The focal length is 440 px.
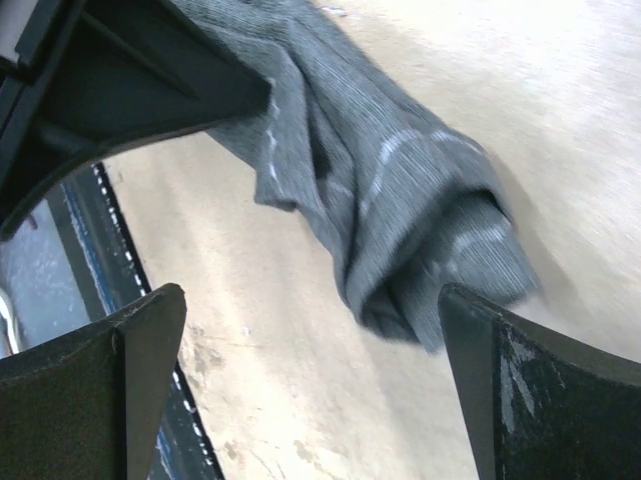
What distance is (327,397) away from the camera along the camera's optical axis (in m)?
0.238

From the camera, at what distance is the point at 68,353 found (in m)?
0.085

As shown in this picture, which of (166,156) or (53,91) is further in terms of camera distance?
(166,156)

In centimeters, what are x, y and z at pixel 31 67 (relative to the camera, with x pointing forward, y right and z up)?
(12.6, -8.5, 5.1)

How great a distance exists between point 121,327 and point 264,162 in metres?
0.101

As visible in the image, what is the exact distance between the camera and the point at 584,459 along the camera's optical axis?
0.070 meters

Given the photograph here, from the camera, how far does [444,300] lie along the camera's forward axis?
5.73 inches

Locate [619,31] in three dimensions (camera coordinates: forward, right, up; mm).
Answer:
(128, 88, 61)

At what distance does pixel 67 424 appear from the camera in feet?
0.256

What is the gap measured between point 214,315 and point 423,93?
19.7cm

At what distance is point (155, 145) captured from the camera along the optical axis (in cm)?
29.6

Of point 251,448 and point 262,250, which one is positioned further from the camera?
point 251,448

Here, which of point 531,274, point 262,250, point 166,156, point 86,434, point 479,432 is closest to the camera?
point 86,434

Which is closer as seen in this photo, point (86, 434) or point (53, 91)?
point (86, 434)

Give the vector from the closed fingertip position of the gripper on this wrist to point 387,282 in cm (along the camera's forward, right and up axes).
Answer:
(1.6, 2.8, 0.2)

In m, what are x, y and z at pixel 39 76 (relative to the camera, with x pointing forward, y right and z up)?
(0.131, -0.085, 0.050)

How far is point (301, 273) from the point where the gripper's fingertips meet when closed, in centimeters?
8.3

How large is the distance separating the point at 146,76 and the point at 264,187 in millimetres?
60

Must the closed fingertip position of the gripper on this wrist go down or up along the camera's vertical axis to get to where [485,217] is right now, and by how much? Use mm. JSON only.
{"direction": "up", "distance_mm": 25}

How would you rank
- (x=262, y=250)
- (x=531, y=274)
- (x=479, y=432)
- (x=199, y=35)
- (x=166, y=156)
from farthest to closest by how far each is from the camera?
(x=166, y=156), (x=262, y=250), (x=199, y=35), (x=531, y=274), (x=479, y=432)

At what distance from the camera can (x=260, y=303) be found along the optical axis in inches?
10.15

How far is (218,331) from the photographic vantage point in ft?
0.957

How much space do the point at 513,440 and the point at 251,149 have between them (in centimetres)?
16.0

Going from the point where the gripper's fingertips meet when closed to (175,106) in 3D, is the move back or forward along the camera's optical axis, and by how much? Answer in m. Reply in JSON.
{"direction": "forward", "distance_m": 0.019}

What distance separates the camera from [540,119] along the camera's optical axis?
0.146 meters

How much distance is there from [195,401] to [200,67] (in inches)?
10.05

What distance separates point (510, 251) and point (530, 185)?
1.10 inches
